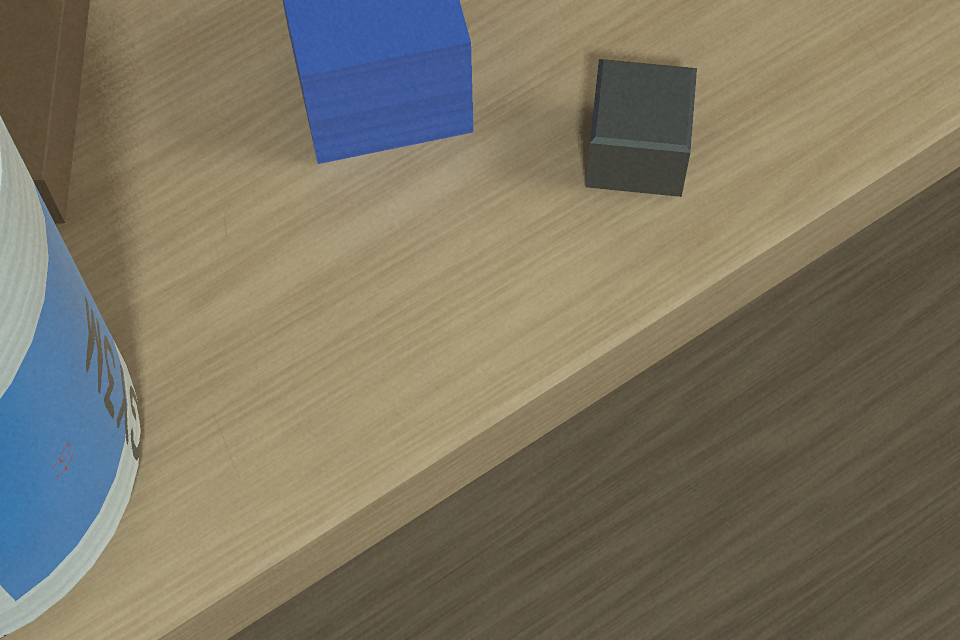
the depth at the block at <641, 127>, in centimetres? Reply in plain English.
35.7cm.
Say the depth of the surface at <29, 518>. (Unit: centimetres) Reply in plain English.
29.8cm or so.
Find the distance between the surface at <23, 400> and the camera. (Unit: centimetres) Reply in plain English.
The camera is 27.3cm from the surface at <23, 400>.
